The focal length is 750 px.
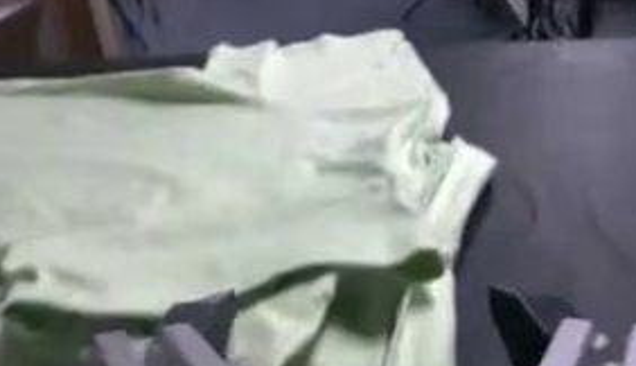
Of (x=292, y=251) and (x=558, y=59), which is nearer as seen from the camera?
(x=292, y=251)

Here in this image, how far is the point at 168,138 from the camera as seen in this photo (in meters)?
0.486

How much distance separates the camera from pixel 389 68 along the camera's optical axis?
55.4 centimetres

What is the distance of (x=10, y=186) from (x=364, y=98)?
233 mm

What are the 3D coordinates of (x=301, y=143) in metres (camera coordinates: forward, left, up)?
(0.454, 0.010, 0.025)

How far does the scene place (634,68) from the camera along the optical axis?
1.682ft

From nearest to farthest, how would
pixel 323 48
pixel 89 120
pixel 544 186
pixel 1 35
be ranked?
1. pixel 544 186
2. pixel 89 120
3. pixel 323 48
4. pixel 1 35

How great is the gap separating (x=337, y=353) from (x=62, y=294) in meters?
0.113

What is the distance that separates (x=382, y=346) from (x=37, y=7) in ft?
3.740

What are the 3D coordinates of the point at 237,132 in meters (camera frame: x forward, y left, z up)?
(0.482, 0.052, 0.033)

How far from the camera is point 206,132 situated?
488mm

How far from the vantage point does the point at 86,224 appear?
0.383m

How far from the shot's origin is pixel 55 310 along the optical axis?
0.973 ft

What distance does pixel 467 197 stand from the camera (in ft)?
1.221

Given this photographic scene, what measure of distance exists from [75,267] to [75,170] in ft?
0.455

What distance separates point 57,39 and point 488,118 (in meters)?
1.035

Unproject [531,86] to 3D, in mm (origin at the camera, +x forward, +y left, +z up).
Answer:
(504, -146, 66)

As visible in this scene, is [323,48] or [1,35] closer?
[323,48]

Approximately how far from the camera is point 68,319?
0.977 ft

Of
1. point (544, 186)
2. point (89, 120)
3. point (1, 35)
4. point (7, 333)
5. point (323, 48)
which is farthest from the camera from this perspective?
point (1, 35)

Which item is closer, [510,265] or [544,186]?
[510,265]

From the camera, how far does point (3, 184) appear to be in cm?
44.2

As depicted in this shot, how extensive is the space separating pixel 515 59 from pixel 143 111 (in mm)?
279
